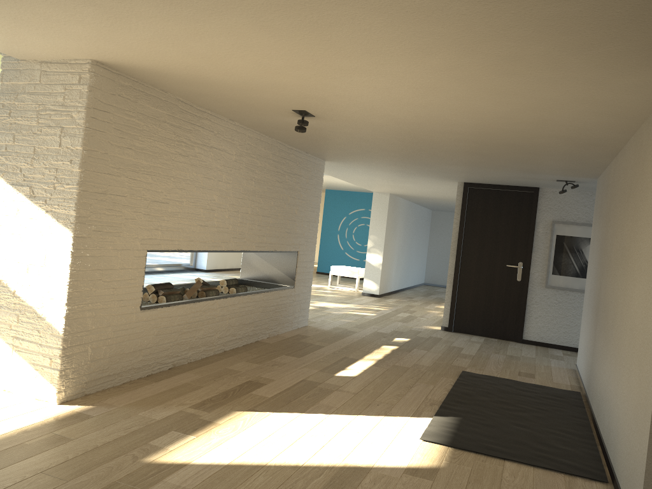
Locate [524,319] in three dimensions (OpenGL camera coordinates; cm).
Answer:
(246, -102, -701)

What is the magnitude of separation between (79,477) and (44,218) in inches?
60.6

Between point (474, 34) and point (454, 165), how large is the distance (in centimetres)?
378

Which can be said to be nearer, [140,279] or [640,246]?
[640,246]

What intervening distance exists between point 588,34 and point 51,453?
2839 millimetres

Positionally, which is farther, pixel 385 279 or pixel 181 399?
pixel 385 279

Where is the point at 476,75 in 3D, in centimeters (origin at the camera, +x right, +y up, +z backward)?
(72, 77, -269)

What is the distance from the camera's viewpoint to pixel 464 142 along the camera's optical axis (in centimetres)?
448

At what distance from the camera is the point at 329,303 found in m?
8.92

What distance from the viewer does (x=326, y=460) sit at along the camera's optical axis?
282cm

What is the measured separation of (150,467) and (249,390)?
4.39 feet

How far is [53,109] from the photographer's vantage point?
325 centimetres

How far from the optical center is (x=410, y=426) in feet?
11.4

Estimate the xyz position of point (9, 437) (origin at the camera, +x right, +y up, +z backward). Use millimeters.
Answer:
(-1510, -953, -2692)

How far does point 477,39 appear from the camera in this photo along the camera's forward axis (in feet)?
7.29

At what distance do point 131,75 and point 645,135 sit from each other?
301 cm

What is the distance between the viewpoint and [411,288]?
517 inches

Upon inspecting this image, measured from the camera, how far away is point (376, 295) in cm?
1049

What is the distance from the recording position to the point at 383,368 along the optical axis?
16.1ft

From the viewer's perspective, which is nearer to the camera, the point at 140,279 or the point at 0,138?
the point at 0,138

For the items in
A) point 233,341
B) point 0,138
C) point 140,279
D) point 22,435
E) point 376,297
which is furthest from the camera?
point 376,297

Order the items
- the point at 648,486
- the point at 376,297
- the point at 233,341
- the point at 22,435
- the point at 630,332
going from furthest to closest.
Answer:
1. the point at 376,297
2. the point at 233,341
3. the point at 630,332
4. the point at 22,435
5. the point at 648,486

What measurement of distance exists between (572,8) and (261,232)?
149 inches
